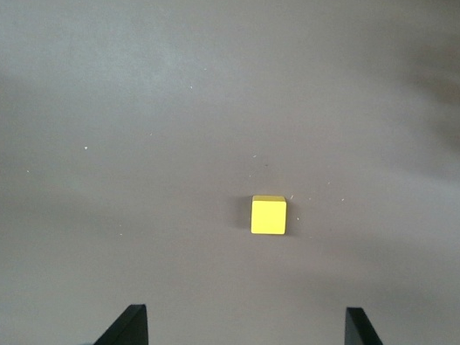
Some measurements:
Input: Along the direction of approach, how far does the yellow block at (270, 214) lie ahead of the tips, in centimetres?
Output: approx. 33.0 centimetres
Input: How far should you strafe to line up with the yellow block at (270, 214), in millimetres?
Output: right by 11 millimetres
